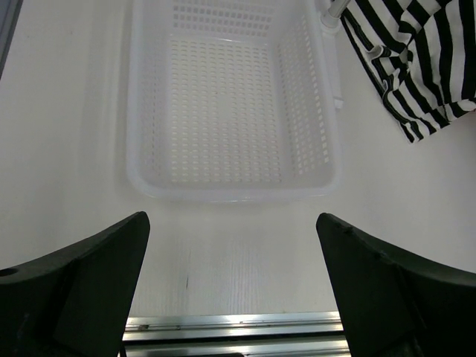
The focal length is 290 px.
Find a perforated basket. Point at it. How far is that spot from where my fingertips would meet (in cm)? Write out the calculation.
Where the fingertips would meet: pixel (235, 218), depth ~ 14.9 cm
Perforated basket: pixel (232, 193), depth ~ 33.3 cm
Ahead = object depth - fingertip depth = 33.3 - 14.9 = 18.4 cm
Right of the fingertips ~ -0.6 cm
Down from the fingertips ~ -0.6 cm
Distance = sqrt(ahead**2 + right**2 + down**2) = sqrt(18.4**2 + (-0.6)**2 + (-0.6)**2) = 18.4 cm
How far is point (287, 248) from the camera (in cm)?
43.3
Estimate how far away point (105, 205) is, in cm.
39.5
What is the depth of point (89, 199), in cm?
39.3
